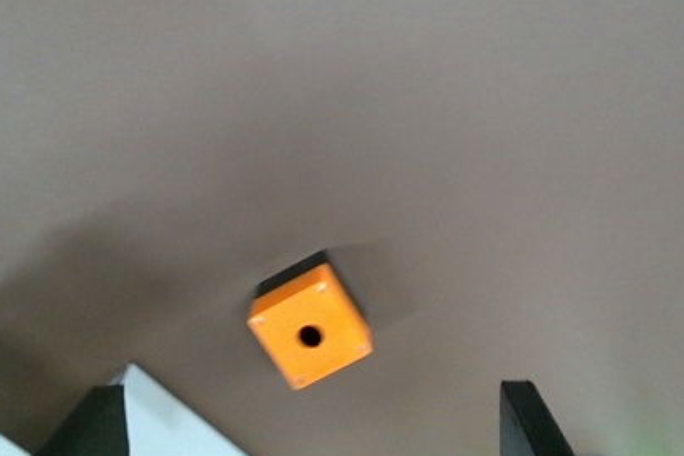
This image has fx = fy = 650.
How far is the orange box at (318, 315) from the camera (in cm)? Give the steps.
Actual size ≈ 7.9 cm
Edges: (265, 347), (349, 298)
Size in pixels = √((349 − 265)² + (347 − 298)²) = 97 px
Distance = focal length × actual size ÷ size in pixels = 650 × 7.9 ÷ 97 = 52.9 cm
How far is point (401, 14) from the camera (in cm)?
51.9
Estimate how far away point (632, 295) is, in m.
0.59
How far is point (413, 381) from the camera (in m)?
0.61
